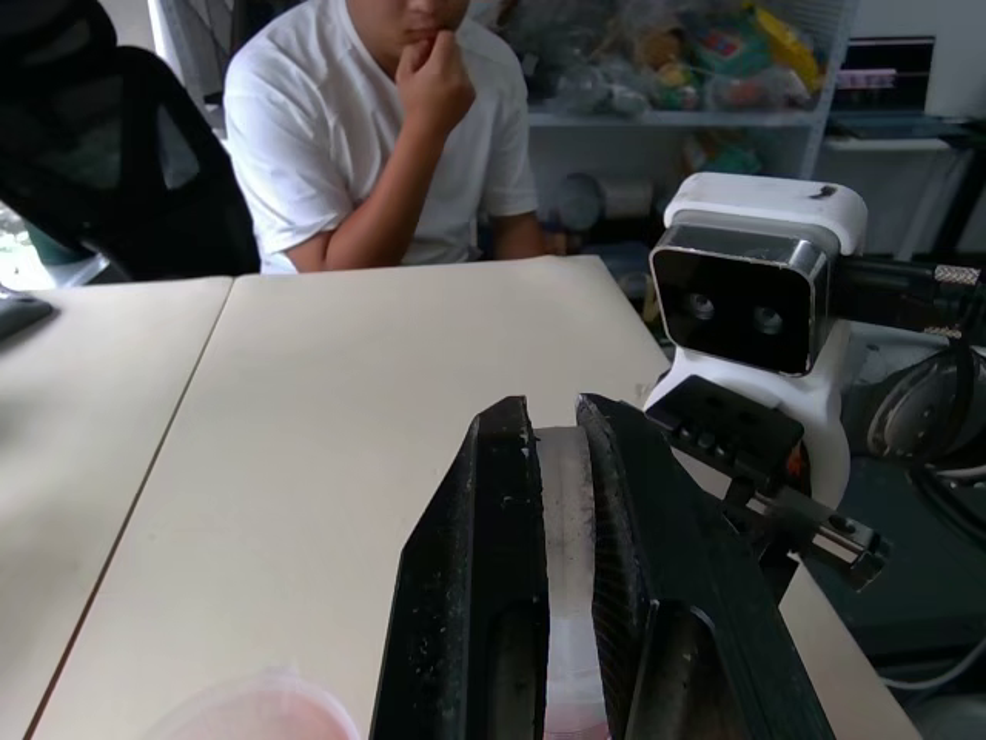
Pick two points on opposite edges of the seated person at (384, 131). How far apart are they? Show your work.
Physical span ≈ 43.9 cm
Endpoints: (229, 141), (527, 123)
Span in the image = √((527 - 229)² + (141 - 123)²) = 299 px
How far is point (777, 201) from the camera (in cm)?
14.1
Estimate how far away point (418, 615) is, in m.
0.061
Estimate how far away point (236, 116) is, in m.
0.771
